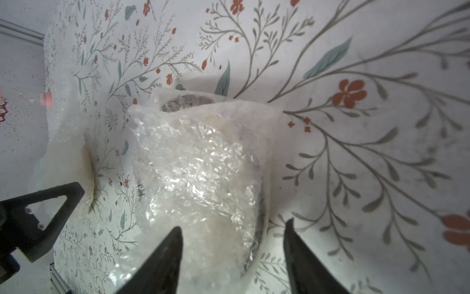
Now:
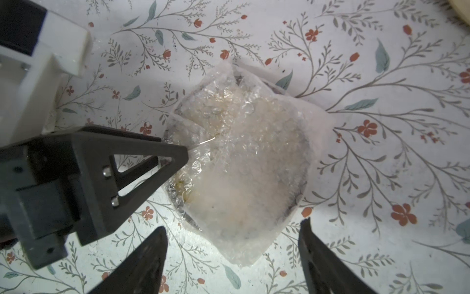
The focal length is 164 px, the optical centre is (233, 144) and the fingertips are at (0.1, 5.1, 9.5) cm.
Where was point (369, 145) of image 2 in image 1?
[359, 120]
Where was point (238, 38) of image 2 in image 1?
[175, 56]
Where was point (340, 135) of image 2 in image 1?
[308, 121]
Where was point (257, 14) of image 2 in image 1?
[183, 19]
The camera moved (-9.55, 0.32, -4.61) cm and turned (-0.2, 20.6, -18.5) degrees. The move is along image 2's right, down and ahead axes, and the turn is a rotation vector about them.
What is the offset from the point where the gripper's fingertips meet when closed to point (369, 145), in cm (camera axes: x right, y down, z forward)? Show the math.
Same point in image 1: (359, 120)
Lens distortion: small
Without the rotation = (359, 120) rotated by (0.2, -20.6, 18.5) degrees = (285, 149)
Parallax in x = 285 − 369 = -84 px
Pixels from centre = 285 − 233 = 52 px
Depth = (focal length × move right − pixels from centre × move ahead) / parallax = (164 × (-9.55) − 52 × (-4.61)) / (-84) = (-1566.2 − (-239.72)) / (-84) = -1326.48 / (-84) = 15.8 cm
Right of the camera = (x − centre x) × depth / focal length = (369 − 233) × 15.8 / 164 = 13.1 cm
Down from the camera = (y − centre y) × depth / focal length = (145 − 144) × 15.8 / 164 = 0.1 cm
From the fingertips = (right, down, depth) − fingertips = (13.1, 0.1, 15.8) − (0.1, 5.1, 9.5) = (13.0, -5.0, 6.3) cm
If I closed now, would that point be between the fingertips? no
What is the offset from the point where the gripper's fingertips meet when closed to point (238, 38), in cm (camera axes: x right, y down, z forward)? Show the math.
Same point in image 1: (175, 56)
Lens distortion: small
Without the rotation = (175, 56) rotated by (0.2, -20.6, 18.5) degrees = (137, 12)
Parallax in x = 137 − 238 = -101 px
Pixels from centre = 137 − 233 = -96 px
Depth = (focal length × move right − pixels from centre × move ahead) / parallax = (164 × (-9.55) − (-96) × (-4.61)) / (-101) = (-1566.2 − 442.56) / (-101) = -2008.76 / (-101) = 19.9 cm
Right of the camera ≈ 0.7 cm
Down from the camera ≈ -11.9 cm
From the fingertips = (right, down, depth) − fingertips = (0.7, -11.9, 19.9) − (0.1, 5.1, 9.5) = (0.6, -17.0, 10.4) cm
If I closed now, would that point be between the fingertips? no
